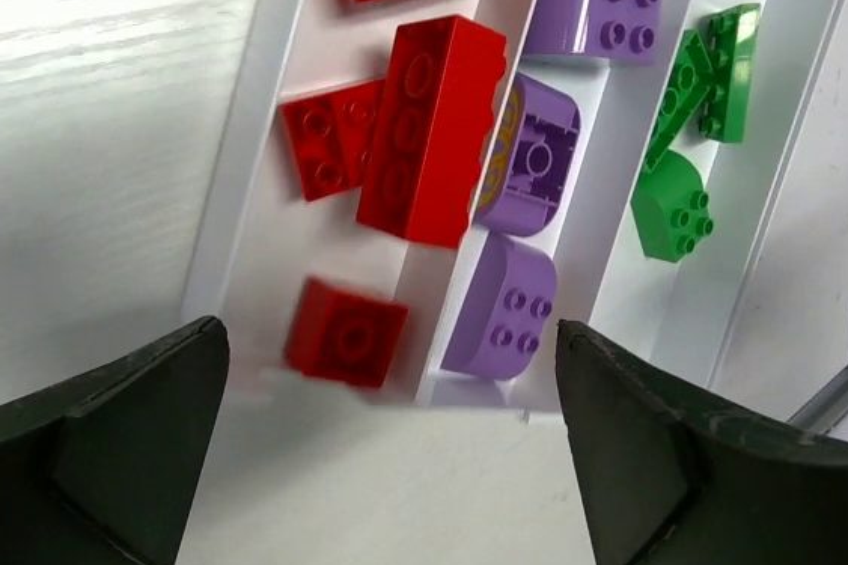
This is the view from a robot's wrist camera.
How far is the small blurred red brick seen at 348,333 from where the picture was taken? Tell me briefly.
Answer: The depth is 8.1 inches.
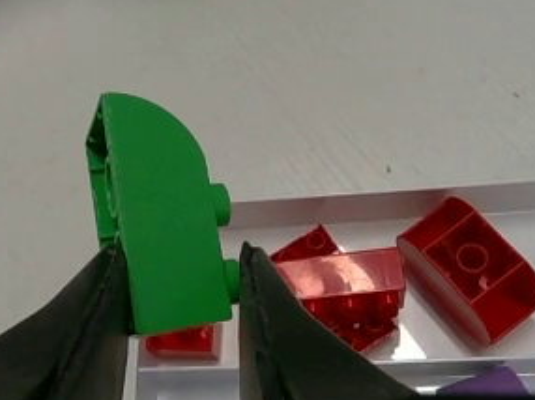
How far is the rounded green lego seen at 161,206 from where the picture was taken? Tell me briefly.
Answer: The depth is 5.5 inches.
